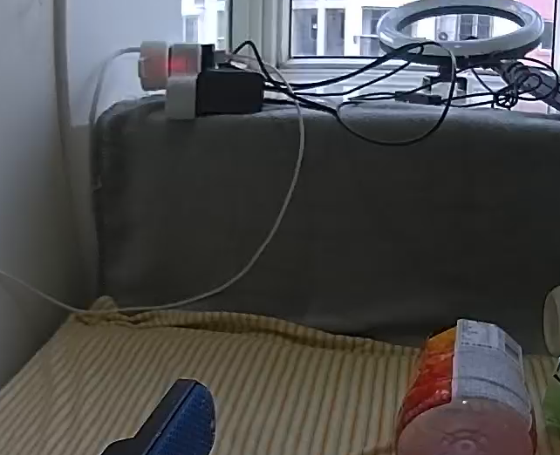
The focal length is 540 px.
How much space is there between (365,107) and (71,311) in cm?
38.0

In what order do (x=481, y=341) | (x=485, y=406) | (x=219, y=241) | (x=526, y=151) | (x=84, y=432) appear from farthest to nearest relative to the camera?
(x=219, y=241) > (x=526, y=151) > (x=84, y=432) > (x=481, y=341) > (x=485, y=406)

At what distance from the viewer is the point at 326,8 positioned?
1.198 meters

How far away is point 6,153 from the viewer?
47.1 centimetres

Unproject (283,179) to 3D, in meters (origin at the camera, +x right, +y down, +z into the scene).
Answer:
(0.003, -0.043, 0.487)

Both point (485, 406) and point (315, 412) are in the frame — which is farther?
point (315, 412)

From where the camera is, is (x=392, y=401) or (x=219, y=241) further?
(x=219, y=241)

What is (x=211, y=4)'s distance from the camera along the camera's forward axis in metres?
1.078

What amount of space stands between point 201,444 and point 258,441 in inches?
10.61

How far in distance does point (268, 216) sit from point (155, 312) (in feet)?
0.516

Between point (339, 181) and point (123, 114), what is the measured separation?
23.6 centimetres

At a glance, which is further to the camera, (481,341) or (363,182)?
(363,182)

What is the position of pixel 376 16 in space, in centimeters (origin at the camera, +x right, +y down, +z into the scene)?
(20.8, -49.7, 118.0)

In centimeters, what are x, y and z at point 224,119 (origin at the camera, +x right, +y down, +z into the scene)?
(-5.4, -10.0, 49.8)

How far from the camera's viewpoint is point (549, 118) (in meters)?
0.451

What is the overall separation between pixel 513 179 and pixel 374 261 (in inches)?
5.78

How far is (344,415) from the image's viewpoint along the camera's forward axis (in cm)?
37.8

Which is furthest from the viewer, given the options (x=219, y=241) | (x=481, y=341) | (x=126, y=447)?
(x=219, y=241)

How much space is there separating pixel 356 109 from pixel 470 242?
0.160 meters

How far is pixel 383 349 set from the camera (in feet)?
1.573

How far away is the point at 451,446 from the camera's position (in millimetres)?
270

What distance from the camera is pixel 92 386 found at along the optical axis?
41.9 cm

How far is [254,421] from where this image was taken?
37.8 cm
